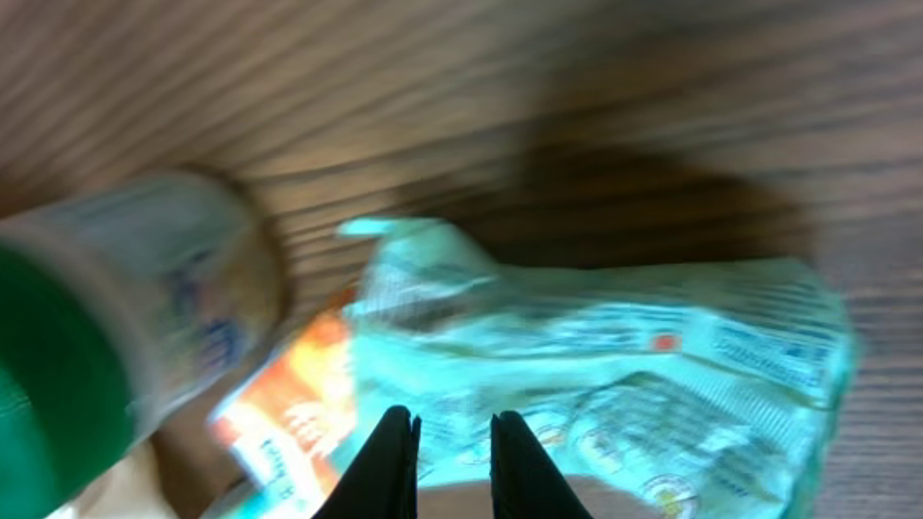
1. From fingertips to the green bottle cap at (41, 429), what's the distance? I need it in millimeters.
86
